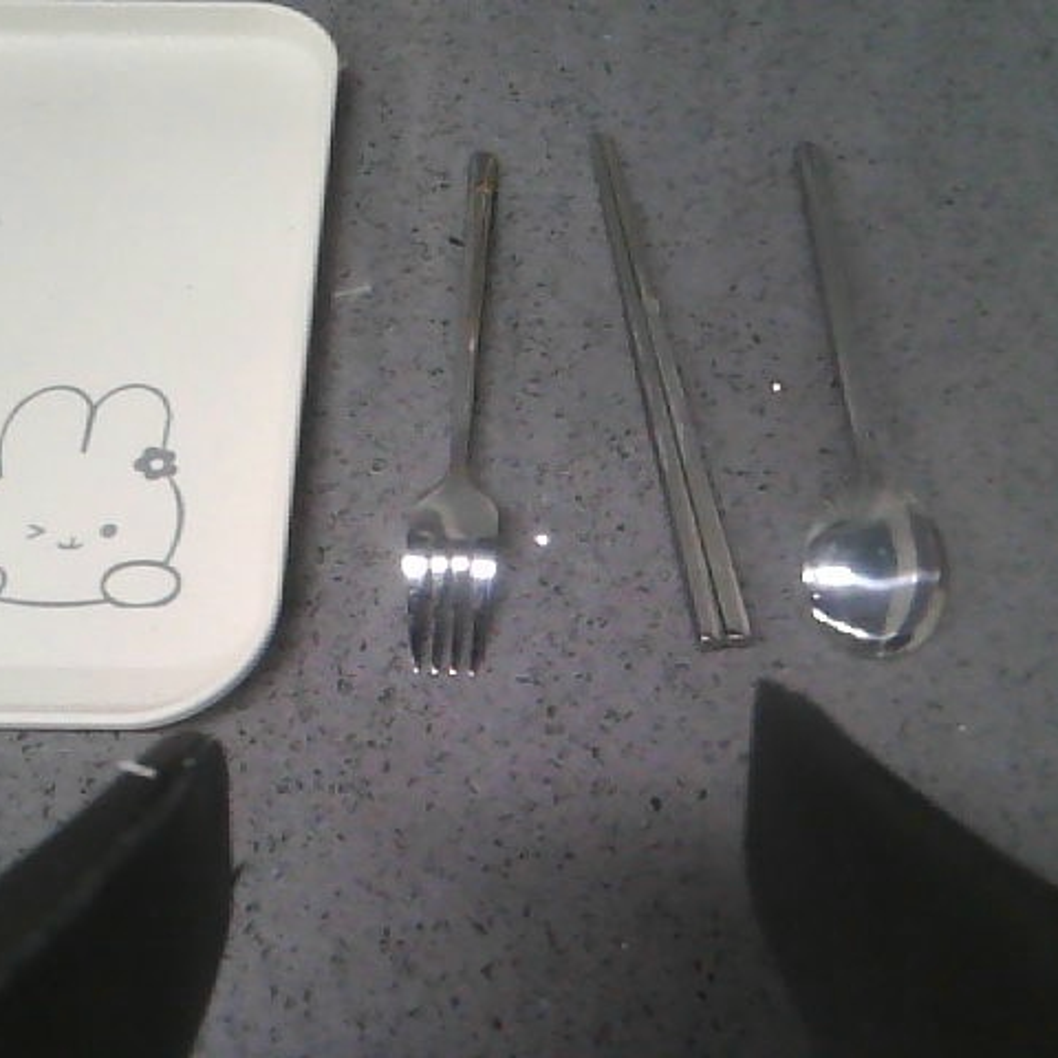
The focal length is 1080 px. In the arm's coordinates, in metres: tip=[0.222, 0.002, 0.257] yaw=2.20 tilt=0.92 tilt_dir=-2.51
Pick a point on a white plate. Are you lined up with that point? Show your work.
White plate: at (47, 208)
Spot straight below the gripper: (506, 1002)
Error right in the image ~ -0.145 m
Error up in the image ~ 0.236 m
Image right, in the arm's axes = (cos(yaw), sin(yaw)) = (cos(2.20), sin(2.20)) = (-0.589, 0.808)
Image up, in the arm's axes = (-sin(yaw), cos(yaw)) = (-0.808, -0.589)
Move = error right * image right + error up * image up = -0.145 * (-0.589, 0.808) + 0.236 * (-0.808, -0.589) = (-0.105, -0.256) m
Goal = tip + move = (0.222, 0.002) + (-0.105, -0.256) = (0.117, -0.254) m
Length of the move = sqrt((-0.105)**2 + (-0.256)**2) = 0.277 m
Lined up (within 0.02 m)? 0.277 >= 0.02, so no
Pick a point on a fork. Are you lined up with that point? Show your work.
Fork: at (452, 523)
Spot straight below the gripper: (506, 1002)
Error right in the image ~ -0.012 m
Error up in the image ~ 0.119 m
Image right, in the arm's axes = (cos(yaw), sin(yaw)) = (cos(2.20), sin(2.20)) = (-0.589, 0.808)
Image up, in the arm's axes = (-sin(yaw), cos(yaw)) = (-0.808, -0.589)
Move = error right * image right + error up * image up = -0.012 * (-0.589, 0.808) + 0.119 * (-0.808, -0.589) = (-0.089, -0.080) m
Goal = tip + move = (0.222, 0.002) + (-0.089, -0.080) = (0.133, -0.078) m
Length of the move = sqrt((-0.089)**2 + (-0.080)**2) = 0.120 m
Lined up (within 0.02 m)? 0.120 >= 0.02, so no
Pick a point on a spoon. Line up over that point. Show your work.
Spoon: at (873, 556)
Spot straight below the gripper: (506, 1002)
Error right in the image ~ 0.101 m
Error up in the image ~ 0.108 m
Image right, in the arm's axes = (cos(yaw), sin(yaw)) = (cos(2.20), sin(2.20)) = (-0.589, 0.808)
Image up, in the arm's axes = (-sin(yaw), cos(yaw)) = (-0.808, -0.589)
Move = error right * image right + error up * image up = 0.101 * (-0.589, 0.808) + 0.108 * (-0.808, -0.589) = (-0.147, 0.018) m
Goal = tip + move = (0.222, 0.002) + (-0.147, 0.018) = (0.075, 0.020) m
Length of the move = sqrt((-0.147)**2 + 0.018**2) = 0.148 m
Lined up before moving (within 0.02 m)? 0.148 >= 0.02, so no
